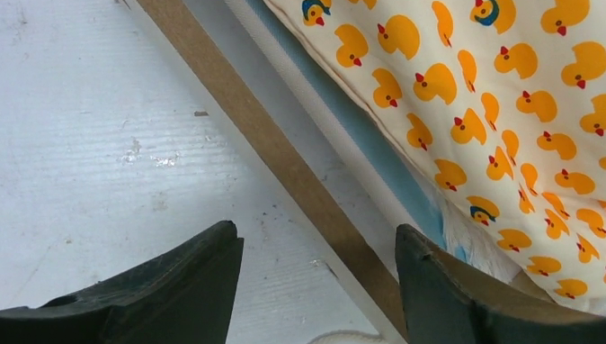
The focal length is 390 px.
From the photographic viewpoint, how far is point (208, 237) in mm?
124

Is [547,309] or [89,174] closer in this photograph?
[547,309]

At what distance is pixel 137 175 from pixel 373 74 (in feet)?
0.626

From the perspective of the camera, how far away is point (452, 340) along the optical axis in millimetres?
75

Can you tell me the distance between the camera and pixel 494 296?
2.93 inches

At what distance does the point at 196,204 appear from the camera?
11.15 inches

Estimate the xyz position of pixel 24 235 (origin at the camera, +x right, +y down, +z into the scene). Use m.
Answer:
(-0.183, 0.042, 0.264)

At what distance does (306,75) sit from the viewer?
0.186 metres

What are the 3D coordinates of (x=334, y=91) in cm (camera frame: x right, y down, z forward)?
(1.5, -3.8, 18.6)

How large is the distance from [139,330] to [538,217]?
156mm

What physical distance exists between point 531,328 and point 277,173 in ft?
0.347

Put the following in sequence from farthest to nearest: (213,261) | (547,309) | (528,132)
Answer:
(528,132)
(213,261)
(547,309)

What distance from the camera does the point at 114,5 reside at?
10.84 inches

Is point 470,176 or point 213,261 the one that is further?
point 470,176

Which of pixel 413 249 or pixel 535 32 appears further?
pixel 535 32

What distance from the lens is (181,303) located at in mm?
92

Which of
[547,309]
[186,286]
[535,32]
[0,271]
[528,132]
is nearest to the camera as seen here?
[547,309]

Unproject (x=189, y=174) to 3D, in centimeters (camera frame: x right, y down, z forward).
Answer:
(-8.0, 0.2, 28.3)

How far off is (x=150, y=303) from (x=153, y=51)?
0.241 meters

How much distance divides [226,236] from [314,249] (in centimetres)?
17.7

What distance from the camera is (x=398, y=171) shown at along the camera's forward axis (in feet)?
0.634

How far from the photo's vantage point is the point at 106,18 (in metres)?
0.275

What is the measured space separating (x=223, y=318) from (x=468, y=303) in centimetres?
8.3
